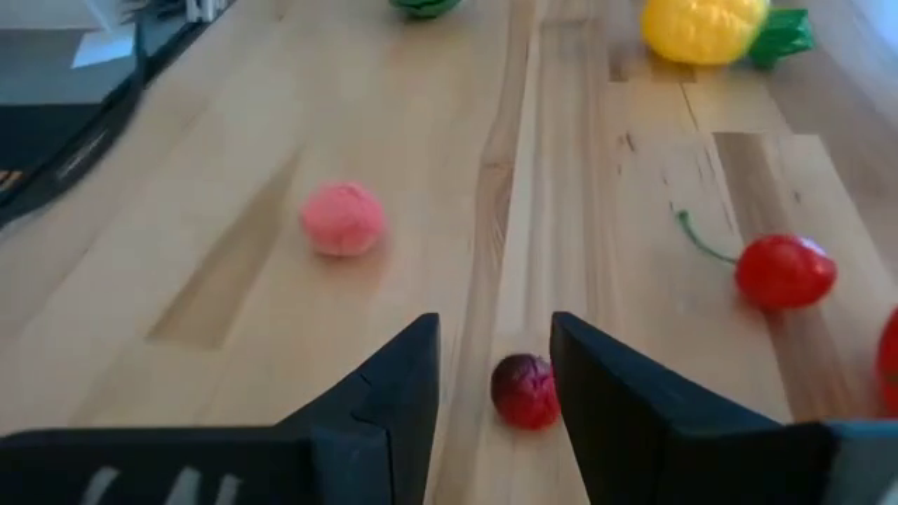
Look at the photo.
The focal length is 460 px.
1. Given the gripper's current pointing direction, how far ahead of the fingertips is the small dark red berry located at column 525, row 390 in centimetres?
0.8cm.
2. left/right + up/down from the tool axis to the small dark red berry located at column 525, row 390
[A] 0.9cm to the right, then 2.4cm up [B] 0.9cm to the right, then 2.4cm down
B
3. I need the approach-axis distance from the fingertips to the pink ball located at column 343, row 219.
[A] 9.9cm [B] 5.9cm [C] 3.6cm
B
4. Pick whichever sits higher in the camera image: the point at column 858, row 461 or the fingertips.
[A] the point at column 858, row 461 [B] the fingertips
B
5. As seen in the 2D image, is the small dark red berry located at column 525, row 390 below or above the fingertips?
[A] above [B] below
B
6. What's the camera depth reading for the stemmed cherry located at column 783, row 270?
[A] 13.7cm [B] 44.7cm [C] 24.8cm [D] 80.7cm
A
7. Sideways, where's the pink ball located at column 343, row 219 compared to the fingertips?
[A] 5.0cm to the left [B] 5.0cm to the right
A
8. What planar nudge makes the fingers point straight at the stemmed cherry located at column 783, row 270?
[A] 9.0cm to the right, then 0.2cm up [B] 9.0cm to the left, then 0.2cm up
A
